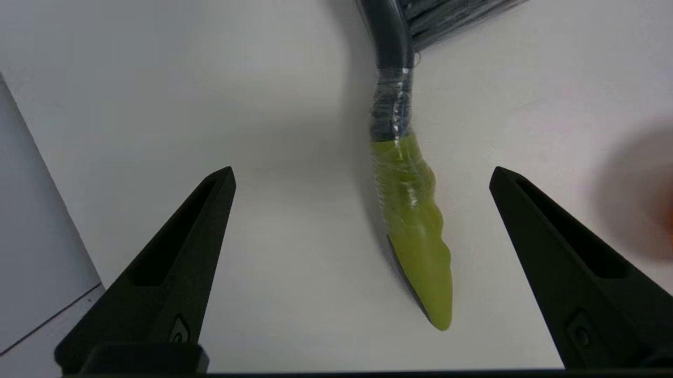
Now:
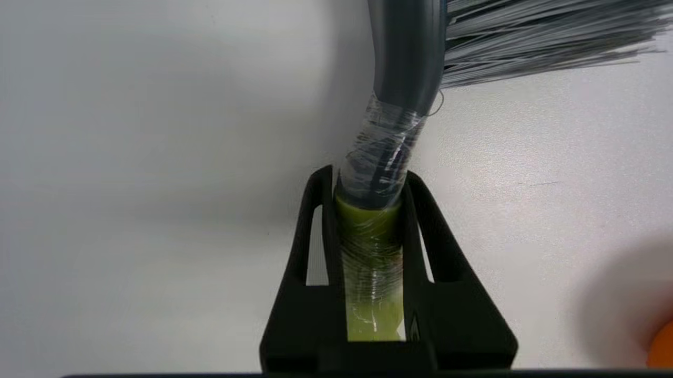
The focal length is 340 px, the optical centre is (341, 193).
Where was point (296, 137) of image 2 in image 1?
[337, 115]
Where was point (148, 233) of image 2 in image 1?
[251, 206]
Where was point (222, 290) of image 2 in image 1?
[307, 240]
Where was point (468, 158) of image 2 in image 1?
[464, 100]
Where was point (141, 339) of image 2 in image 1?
[257, 290]
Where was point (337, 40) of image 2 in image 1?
[351, 42]
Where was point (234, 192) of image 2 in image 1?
[303, 163]
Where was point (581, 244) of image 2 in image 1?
[580, 148]
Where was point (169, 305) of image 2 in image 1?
[273, 259]
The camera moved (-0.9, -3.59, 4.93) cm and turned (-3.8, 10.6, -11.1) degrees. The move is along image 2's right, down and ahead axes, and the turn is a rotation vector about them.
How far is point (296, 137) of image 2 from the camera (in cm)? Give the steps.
In image 1: (337, 115)
Lens distortion: small
Without the rotation = (337, 115) rotated by (3.8, -10.6, 11.1) degrees = (291, 84)
Shift in y = 84 - 137 = -53 px
Pixels from centre = 84 - 193 = -109 px
Depth = (focal length × move down - pixels from centre × move ahead) / shift = (340 × (-3.59) - (-109) × 4.93) / (-53) = (-1220.6 - (-537.37)) / (-53) = -683.23 / (-53) = 12.9 cm
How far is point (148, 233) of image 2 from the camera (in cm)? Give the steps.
In image 1: (251, 206)
Lens distortion: small
Without the rotation = (251, 206) rotated by (3.8, -10.6, 11.1) degrees = (181, 158)
Shift in y = 158 - 233 = -75 px
Pixels from centre = 158 - 193 = -35 px
Depth = (focal length × move down - pixels from centre × move ahead) / shift = (340 × (-3.59) - (-35) × 4.93) / (-75) = (-1220.6 - (-172.55)) / (-75) = -1048.05 / (-75) = 14.0 cm
